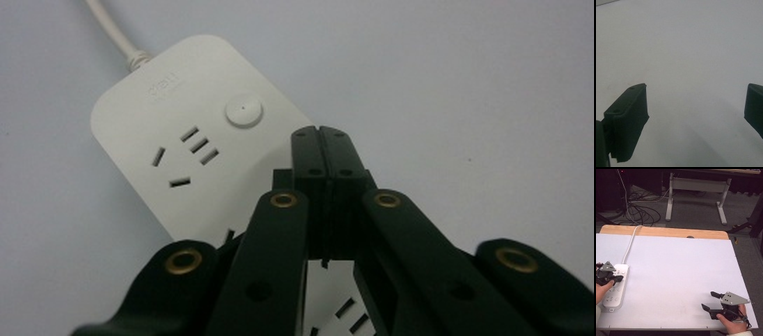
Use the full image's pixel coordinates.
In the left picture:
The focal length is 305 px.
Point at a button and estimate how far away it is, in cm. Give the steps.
Pixel: (244, 111)
Opposite edges: (226, 111), (263, 111)
Size in the image = 263 - 226 = 37 px
True size ≈ 1.4 cm
Distance = focal length · true size / size in the image = 305 · 1.4 / 37 = 11.5 cm
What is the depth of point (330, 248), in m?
0.088
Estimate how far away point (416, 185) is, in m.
0.146
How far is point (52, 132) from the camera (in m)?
0.152
